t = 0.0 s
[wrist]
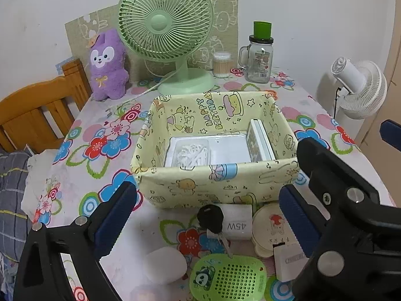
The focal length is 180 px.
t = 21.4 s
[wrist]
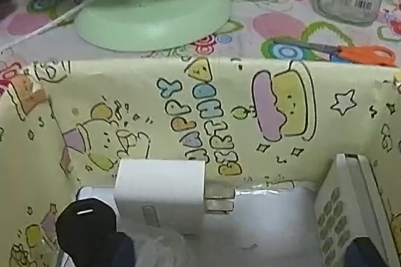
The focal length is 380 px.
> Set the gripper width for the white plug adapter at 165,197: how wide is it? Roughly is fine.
about 4 centimeters
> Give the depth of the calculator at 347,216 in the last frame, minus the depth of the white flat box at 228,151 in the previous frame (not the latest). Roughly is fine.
-14 centimeters
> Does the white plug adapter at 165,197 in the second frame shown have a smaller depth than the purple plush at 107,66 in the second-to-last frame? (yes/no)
yes
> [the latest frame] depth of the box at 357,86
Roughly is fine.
about 18 centimeters
